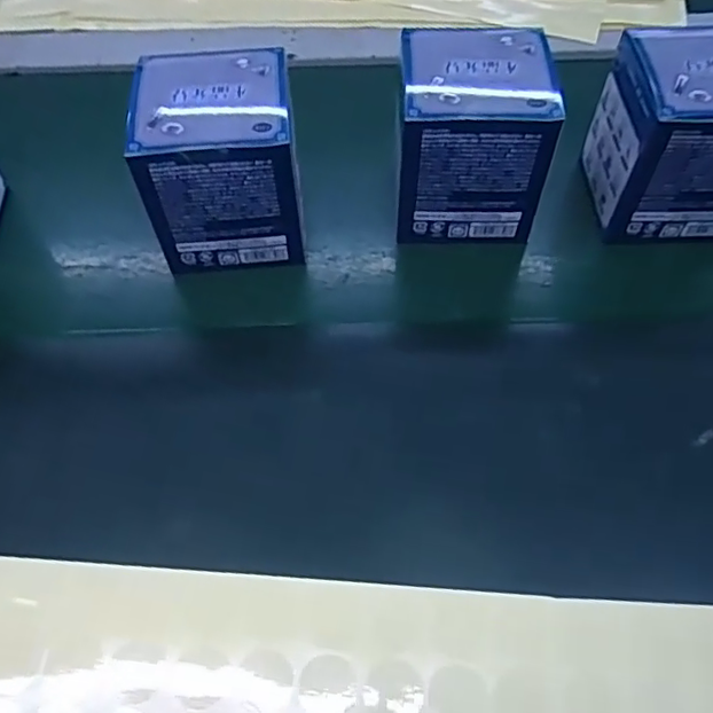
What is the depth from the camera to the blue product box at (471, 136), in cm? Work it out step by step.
Edge pixels: (480, 28), (480, 242)
Real size across the view ≈ 12.5 cm
Size in the image = 242 - 28 = 214 px
Focal length ≈ 650 px
Distance from the camera = focal length × real size / size in the image = 650 × 12.5 / 214 = 38.0 cm
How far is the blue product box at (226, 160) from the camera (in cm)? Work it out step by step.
Edge pixels: (215, 52), (215, 270)
Real size across the view ≈ 12.6 cm
Size in the image = 270 - 52 = 218 px
Distance from the camera = focal length × real size / size in the image = 650 × 12.6 / 218 = 37.6 cm
